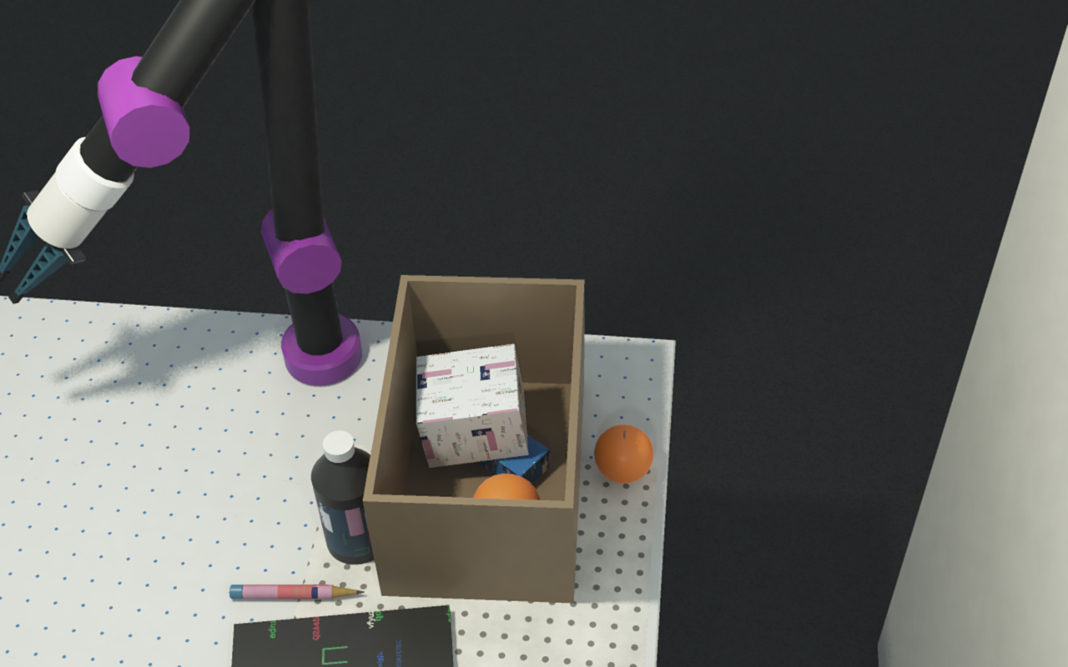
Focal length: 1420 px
**For this image, determine the depth of the bottle near (343, 498). [meters] Just the number.**
1.42

**distance from camera to the box near (471, 406), in meters? Just the number.**
1.50

**What's the camera's distance to the surface at (545, 352), in meters? Just the number.**
1.62

**Taking depth into account, what's the distance between the bottle near (343, 498) and the surface at (49, 204), in meters? Just the number.**
0.40

**camera to the marker near (289, 592) distance pls
[meters] Just the number.**
1.47

**Camera distance of the surface at (385, 624), in meters? Just the number.**
1.44

**Is the surface at (553, 550) at a shallower depth than the surface at (742, 665)?**
Yes.

**Depth estimate for the surface at (759, 295), please. [meters] Just the number.**
2.69

